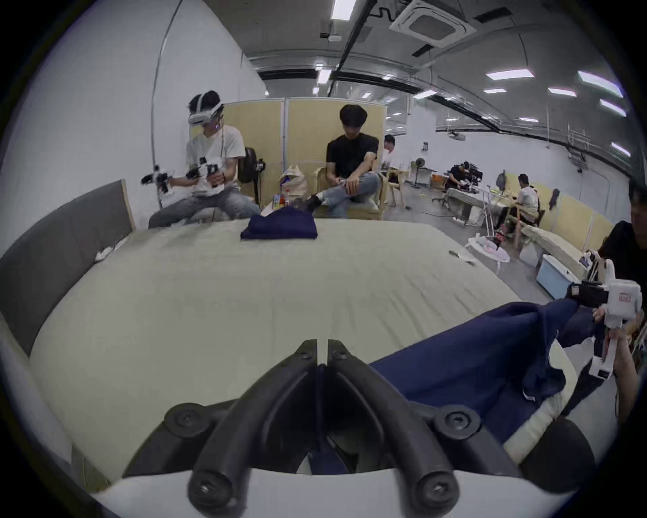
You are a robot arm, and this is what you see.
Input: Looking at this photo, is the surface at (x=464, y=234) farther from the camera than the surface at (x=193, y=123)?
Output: Yes.
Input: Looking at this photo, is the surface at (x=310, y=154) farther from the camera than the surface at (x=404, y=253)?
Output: Yes.
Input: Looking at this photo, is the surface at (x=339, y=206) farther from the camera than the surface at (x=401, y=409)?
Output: Yes.
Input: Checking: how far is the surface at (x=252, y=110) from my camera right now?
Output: Approximately 4.6 feet.
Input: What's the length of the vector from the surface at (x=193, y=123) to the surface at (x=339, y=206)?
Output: Approximately 3.8 feet.
